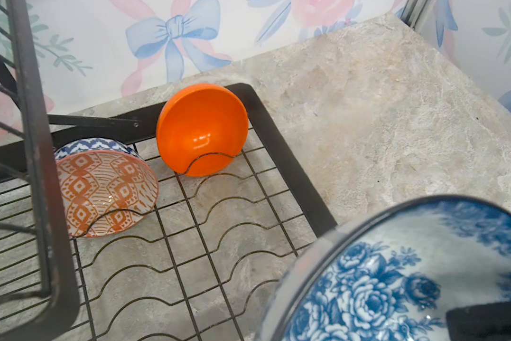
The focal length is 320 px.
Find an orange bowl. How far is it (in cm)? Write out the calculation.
Pixel: (202, 125)
Endpoints: (167, 164), (235, 95)
Size in pixels = √((235 − 167)² + (164 − 95)²) = 97 px
Real size ≈ 11.2 cm
Distance from the camera = focal length × real size / size in pixels = 320 × 11.2 / 97 = 36.9 cm
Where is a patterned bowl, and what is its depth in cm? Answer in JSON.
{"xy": [107, 181], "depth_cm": 36.8}
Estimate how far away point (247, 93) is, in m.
0.422
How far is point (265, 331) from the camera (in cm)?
8.5
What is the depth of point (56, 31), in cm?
39.2
